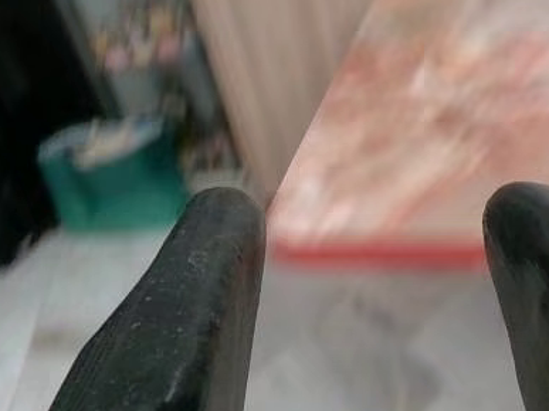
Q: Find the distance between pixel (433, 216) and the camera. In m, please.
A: 0.292 meters
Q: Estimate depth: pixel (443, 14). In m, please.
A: 0.563 meters
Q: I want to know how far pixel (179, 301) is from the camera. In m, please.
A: 0.068 meters
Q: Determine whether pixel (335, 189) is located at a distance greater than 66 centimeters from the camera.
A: No
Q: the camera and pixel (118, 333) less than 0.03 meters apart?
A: No
